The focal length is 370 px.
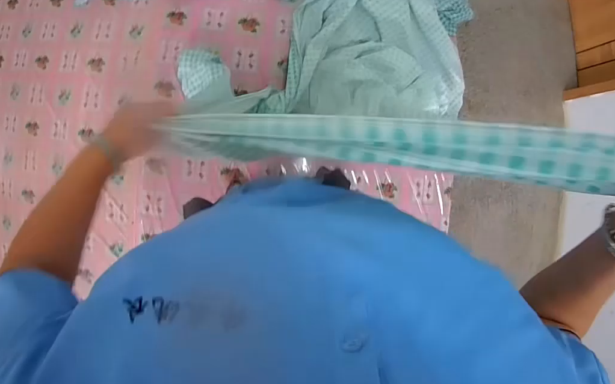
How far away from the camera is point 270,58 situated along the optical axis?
1.305m

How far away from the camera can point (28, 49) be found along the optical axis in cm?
118.2

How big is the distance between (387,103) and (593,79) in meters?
1.487

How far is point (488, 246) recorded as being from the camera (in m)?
1.770

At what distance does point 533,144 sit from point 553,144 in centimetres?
1.5

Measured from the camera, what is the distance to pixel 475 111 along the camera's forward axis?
1.645m

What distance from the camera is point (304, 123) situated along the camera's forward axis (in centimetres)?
31.4

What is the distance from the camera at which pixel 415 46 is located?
50.80 inches

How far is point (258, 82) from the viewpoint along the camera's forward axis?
4.283ft

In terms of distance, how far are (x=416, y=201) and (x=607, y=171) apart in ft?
4.047

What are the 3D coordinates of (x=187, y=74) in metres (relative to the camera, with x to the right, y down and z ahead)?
(-0.434, -0.411, 1.229)

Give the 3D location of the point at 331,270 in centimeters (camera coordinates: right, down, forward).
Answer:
(1.5, 4.9, 22.5)

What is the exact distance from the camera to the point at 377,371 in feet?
0.578

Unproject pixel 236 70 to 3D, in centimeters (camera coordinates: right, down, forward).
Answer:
(-26.4, -44.5, 129.2)

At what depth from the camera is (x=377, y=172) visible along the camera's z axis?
140.6 cm
